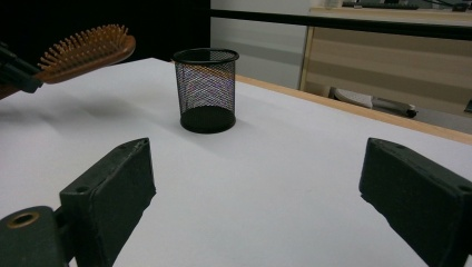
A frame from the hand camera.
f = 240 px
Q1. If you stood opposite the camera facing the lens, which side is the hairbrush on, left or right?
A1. right

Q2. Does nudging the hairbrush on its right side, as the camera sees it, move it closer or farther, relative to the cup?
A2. farther

